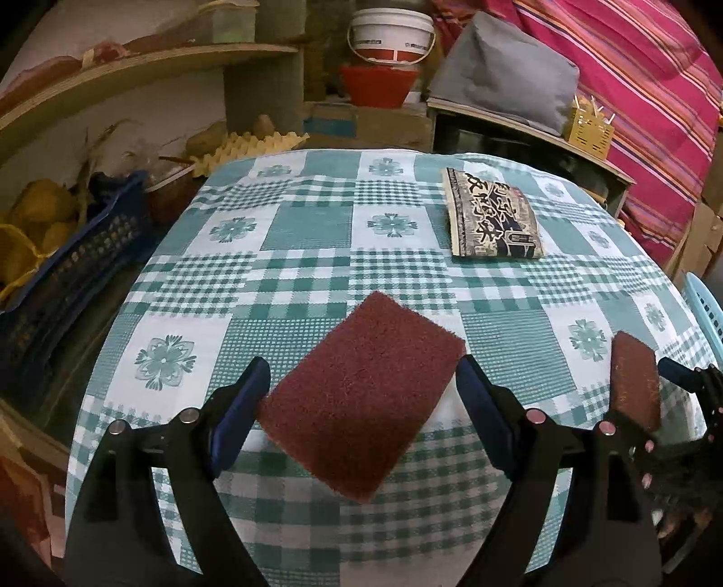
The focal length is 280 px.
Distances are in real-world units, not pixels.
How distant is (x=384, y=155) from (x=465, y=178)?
18.8 centimetres

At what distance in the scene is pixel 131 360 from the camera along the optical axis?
0.14 meters

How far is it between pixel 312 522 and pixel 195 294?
6.93 inches

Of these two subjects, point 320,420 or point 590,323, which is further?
point 590,323

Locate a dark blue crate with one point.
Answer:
[68, 280]

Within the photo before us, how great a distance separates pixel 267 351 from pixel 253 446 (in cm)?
6.0

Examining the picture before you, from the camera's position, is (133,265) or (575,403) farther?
(133,265)

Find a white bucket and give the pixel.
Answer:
[390,33]

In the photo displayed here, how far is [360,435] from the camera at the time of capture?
8.9 centimetres

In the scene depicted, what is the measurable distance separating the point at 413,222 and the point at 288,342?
0.17 metres

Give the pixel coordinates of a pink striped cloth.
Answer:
[654,113]

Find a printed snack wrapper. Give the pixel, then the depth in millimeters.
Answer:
(492,221), 231 millimeters

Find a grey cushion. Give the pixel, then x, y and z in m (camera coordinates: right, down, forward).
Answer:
[505, 72], at (0.450, -0.670, 0.587)

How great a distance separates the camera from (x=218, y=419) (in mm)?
66

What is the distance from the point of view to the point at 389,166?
372 mm

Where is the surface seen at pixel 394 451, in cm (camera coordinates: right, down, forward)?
(1.2, 5.8, 8.6)

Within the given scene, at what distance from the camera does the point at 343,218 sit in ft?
0.89

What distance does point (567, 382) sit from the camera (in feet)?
0.48

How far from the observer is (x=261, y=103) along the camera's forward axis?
2.075ft

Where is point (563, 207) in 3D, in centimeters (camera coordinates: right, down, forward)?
(33.2, -13.3, 35.7)

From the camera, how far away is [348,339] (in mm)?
117

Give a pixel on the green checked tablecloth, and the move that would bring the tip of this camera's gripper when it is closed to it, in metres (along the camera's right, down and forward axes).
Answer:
[312,225], offset (-0.047, -0.094, 0.129)
